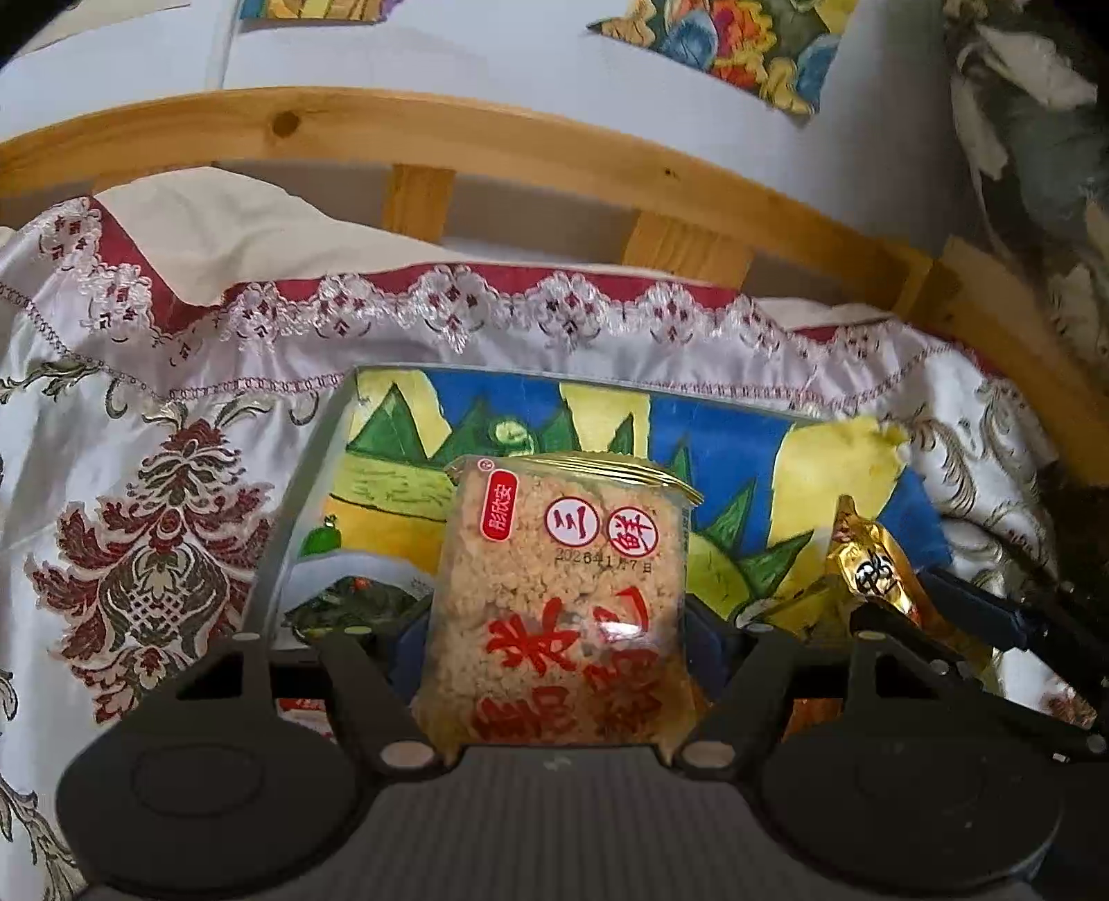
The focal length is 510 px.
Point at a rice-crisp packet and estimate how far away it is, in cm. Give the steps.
Location: (556, 608)
Edge pixels: (432, 605), (681, 608)
Size in pixels = √((681 - 432)² + (608 - 605)²) = 249 px
Actual size ≈ 6.6 cm
Depth = focal length · actual size / size in pixels = 510 · 6.6 / 249 = 13.5 cm
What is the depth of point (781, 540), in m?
0.272
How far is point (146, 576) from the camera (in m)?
0.180
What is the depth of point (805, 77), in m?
0.331
